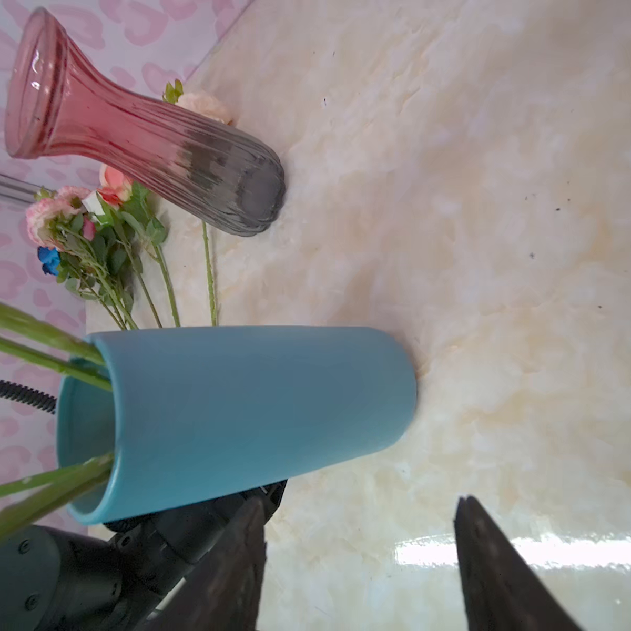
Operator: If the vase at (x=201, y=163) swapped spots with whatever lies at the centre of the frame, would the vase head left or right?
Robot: Right
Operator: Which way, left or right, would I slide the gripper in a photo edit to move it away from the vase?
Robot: Right
